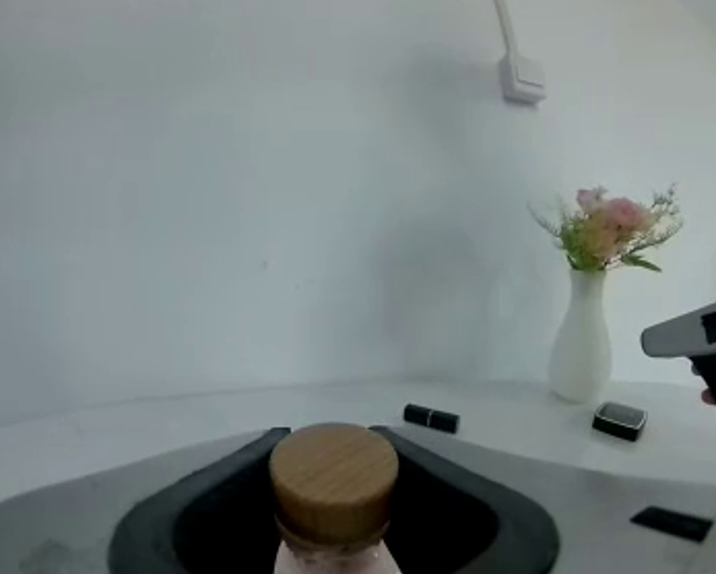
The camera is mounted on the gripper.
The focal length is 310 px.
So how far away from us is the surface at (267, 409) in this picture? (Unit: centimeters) 43.1 centimeters.
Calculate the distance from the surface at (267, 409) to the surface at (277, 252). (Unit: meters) 0.246 meters.
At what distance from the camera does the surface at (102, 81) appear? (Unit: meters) 0.391 meters.
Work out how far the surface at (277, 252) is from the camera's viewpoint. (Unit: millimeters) 489 millimeters.
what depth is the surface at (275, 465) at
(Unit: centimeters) 8.0 centimeters.
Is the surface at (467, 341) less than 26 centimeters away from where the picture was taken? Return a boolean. False
